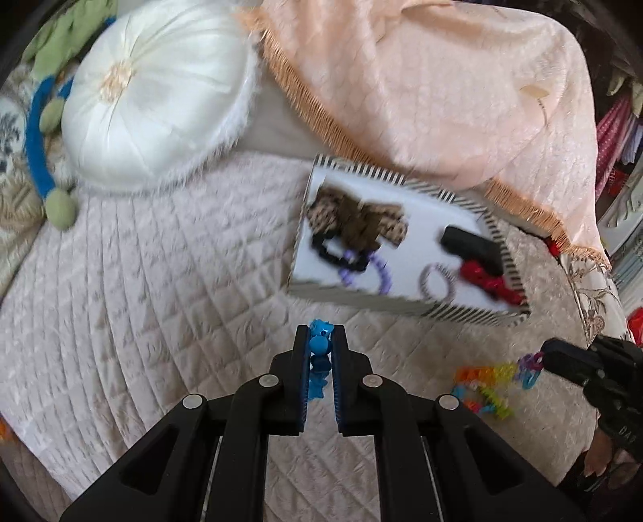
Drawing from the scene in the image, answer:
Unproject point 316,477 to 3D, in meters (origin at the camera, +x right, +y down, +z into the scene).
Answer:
(-0.005, 0.166, 0.145)

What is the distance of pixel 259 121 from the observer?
0.398 metres

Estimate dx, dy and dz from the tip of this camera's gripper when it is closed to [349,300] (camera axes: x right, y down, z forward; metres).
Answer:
(0.026, -0.005, 0.108)

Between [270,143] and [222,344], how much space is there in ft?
1.281

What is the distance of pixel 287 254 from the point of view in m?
0.281

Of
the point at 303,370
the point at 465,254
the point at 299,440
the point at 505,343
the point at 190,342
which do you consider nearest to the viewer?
the point at 303,370

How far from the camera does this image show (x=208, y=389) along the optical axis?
175 millimetres

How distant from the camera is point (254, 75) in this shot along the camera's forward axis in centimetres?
27.3

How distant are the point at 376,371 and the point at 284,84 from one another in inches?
17.31

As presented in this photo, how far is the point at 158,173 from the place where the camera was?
0.271 meters

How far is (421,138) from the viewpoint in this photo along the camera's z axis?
13.68 inches

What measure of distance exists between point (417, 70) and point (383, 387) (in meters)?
0.461

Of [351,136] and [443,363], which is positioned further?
[351,136]

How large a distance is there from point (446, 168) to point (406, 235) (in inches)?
6.34

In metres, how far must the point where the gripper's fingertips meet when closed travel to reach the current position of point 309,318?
0.107

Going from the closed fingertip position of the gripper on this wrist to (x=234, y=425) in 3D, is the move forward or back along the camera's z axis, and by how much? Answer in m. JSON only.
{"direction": "back", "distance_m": 0.073}

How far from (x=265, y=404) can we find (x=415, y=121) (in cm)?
43.5

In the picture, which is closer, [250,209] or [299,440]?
[299,440]

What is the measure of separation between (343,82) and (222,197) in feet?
0.832

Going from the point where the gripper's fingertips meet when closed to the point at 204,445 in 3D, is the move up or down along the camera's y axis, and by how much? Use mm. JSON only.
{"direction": "down", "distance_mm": 20}

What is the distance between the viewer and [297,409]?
7.0 centimetres

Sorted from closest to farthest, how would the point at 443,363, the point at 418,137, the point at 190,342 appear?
1. the point at 190,342
2. the point at 443,363
3. the point at 418,137

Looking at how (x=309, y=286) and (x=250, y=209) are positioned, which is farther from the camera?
(x=250, y=209)

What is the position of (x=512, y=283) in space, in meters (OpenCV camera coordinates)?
(0.294, 0.022, 0.297)

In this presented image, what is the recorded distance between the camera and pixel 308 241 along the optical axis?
0.939ft

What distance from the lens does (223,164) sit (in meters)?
0.366

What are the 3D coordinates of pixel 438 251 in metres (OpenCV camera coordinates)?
(0.166, -0.026, 0.326)
